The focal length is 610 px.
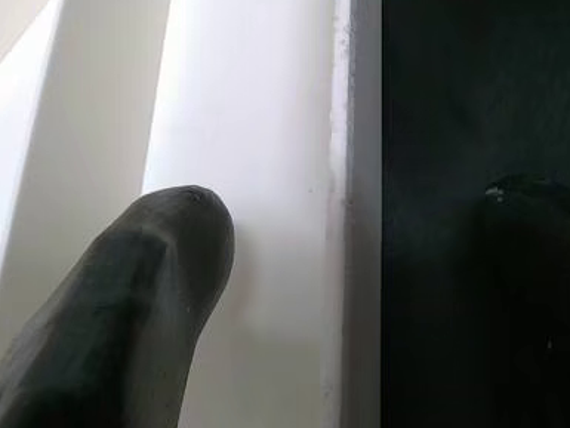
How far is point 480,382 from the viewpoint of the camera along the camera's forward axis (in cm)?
9.9

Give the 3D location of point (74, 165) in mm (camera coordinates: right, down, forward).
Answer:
(-44, -10, 127)

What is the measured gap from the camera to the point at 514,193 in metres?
0.094

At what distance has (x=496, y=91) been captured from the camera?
0.389 feet

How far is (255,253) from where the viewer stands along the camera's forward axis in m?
0.125

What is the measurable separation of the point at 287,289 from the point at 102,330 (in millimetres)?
57

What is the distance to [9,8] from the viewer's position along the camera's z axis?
18.0 cm

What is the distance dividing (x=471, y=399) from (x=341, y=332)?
0.024m

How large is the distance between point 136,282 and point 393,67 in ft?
0.272

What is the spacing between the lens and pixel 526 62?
0.119 meters

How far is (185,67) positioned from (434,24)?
0.221 feet

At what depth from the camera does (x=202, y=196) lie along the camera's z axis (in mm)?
93

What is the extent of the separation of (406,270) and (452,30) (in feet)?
0.176

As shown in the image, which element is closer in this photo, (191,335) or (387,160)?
(191,335)

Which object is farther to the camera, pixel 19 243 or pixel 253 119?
pixel 253 119

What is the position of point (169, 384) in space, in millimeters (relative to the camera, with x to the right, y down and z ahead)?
(-14, 20, 75)

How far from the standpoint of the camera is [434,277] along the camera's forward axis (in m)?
0.109

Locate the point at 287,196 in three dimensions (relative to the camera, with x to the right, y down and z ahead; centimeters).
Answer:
(0.1, -0.4, 12.8)

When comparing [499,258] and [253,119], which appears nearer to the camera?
[499,258]

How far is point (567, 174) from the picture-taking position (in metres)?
0.109

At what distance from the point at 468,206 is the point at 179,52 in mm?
92
